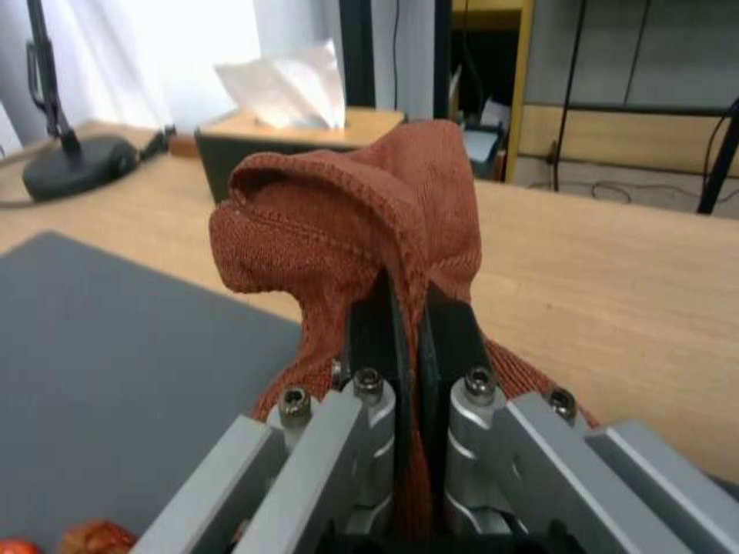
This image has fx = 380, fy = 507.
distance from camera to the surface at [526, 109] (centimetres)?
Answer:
Approximately 213.2 centimetres.
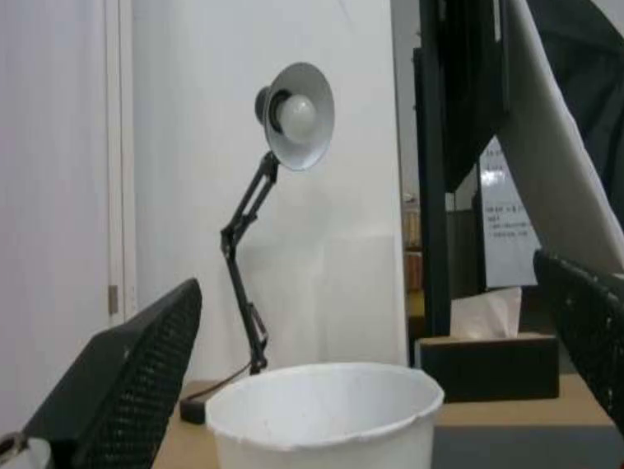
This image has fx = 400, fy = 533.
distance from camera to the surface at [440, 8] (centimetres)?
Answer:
Approximately 102.6 centimetres.
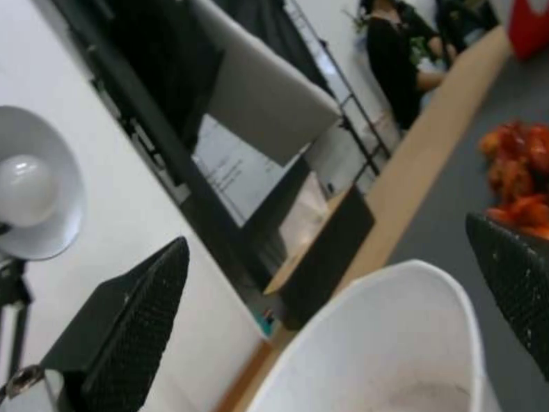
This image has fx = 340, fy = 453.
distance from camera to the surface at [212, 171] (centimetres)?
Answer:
Approximately 245.4 centimetres.
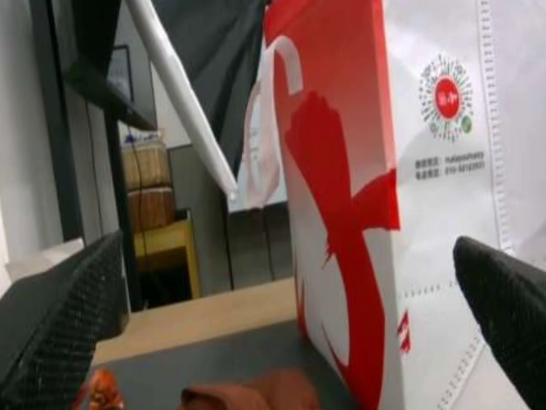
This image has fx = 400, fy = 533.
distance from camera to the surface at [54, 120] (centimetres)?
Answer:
Approximately 95.2 centimetres.
